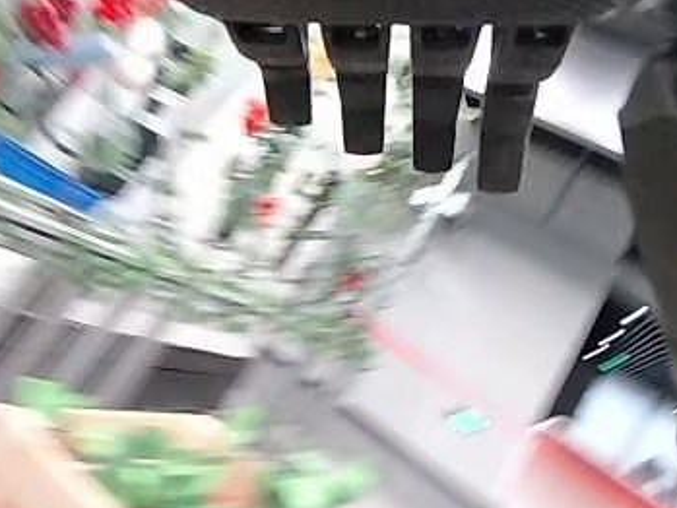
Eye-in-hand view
Need depth of the spot at pixel [676, 61] from the camera. In cm, please.
roughly 6.1 cm
Range to the spot at pixel [648, 167]? In cm, please.
roughly 7.4 cm
What is the Euclidean distance between the spot at pixel [656, 140] and the spot at pixel [470, 33]? In cm, please.
roughly 5.8 cm
What is the depth value of the spot at pixel [383, 4]? In cm, please.
roughly 7.7 cm
Tell me whether the spot at pixel [470, 33] is closer to the camera than the spot at pixel [635, 161].
no
